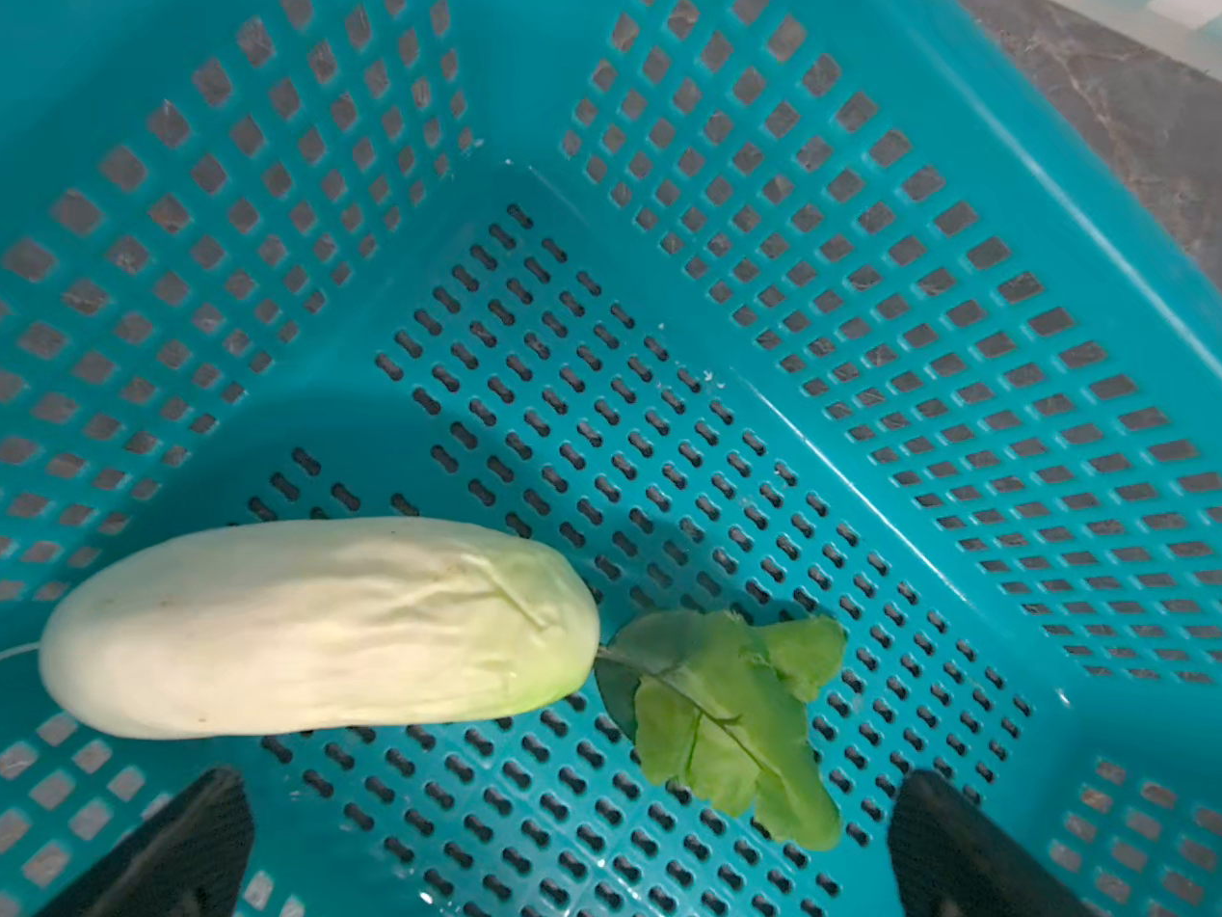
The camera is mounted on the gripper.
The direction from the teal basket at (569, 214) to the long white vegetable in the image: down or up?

Down.

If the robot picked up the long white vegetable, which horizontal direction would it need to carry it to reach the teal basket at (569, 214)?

Right.

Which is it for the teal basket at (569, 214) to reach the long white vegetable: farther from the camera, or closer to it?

Closer.

